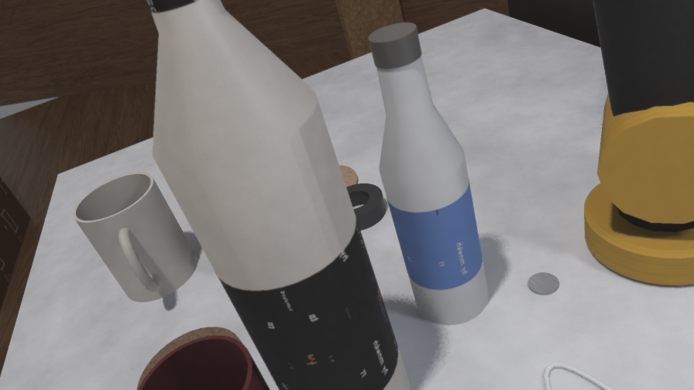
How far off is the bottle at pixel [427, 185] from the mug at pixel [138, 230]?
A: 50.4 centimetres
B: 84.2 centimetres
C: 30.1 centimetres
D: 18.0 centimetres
C
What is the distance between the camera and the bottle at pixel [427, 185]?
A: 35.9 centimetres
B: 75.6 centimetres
A
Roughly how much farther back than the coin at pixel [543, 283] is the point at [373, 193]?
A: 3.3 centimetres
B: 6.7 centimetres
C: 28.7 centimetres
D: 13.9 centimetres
D
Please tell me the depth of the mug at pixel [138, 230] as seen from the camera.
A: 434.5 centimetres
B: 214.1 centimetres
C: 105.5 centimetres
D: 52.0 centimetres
D
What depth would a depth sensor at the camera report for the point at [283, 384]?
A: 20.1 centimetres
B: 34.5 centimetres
B
